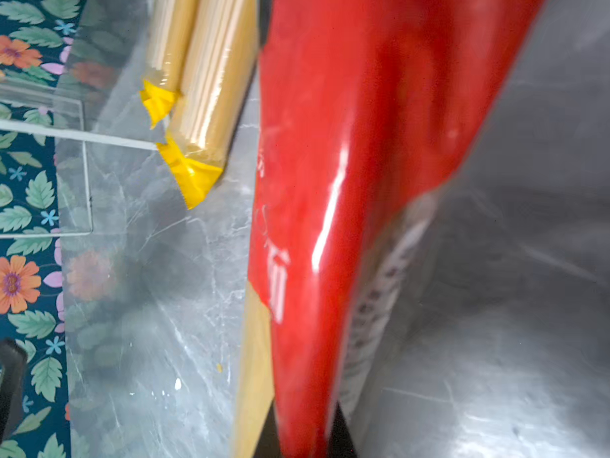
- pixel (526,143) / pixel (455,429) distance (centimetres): 10
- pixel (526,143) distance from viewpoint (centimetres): 11
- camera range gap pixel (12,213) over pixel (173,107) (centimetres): 43
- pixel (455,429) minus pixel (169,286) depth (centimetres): -18
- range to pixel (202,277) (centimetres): 26
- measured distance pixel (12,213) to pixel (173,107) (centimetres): 67
